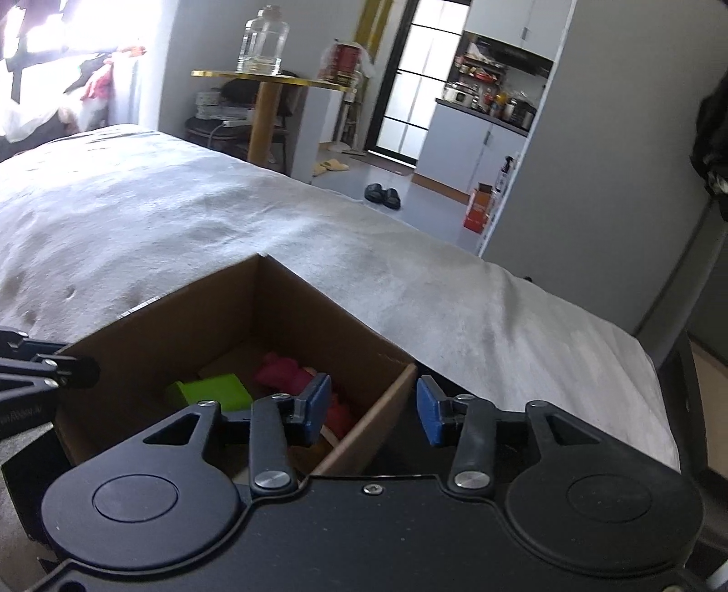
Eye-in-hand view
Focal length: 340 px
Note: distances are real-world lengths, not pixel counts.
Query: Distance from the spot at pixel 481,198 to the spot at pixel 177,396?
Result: 196.5 centimetres
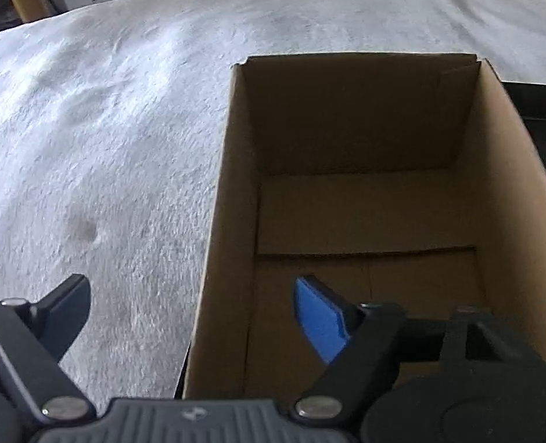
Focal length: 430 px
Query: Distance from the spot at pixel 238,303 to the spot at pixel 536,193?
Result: 14.0 centimetres
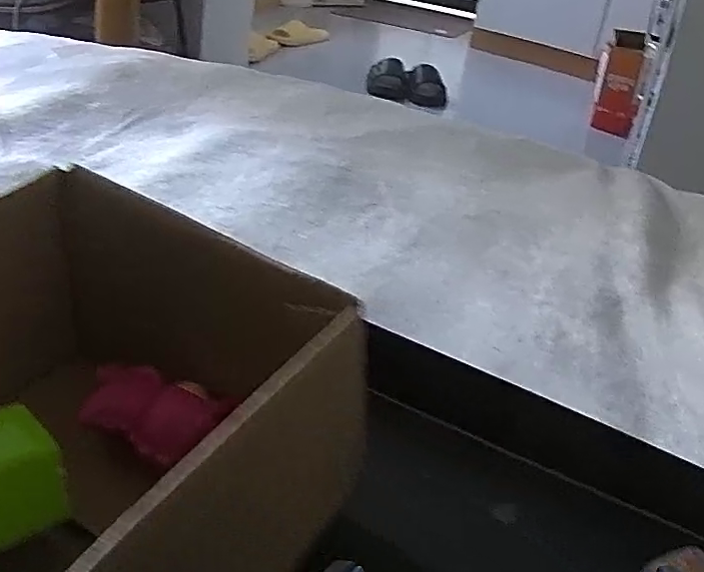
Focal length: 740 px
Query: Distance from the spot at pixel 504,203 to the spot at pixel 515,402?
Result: 26.0 centimetres
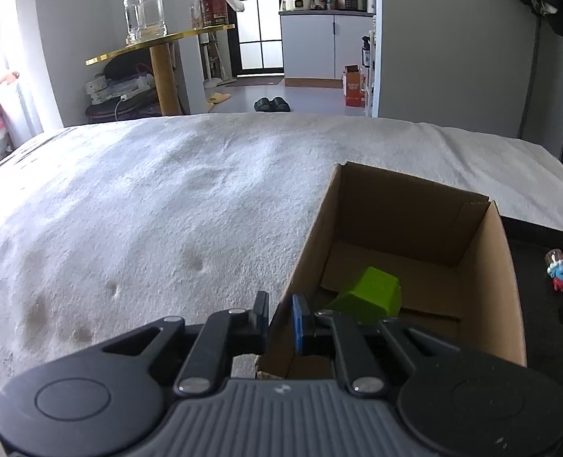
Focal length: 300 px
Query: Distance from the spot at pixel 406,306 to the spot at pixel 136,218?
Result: 33.3 centimetres
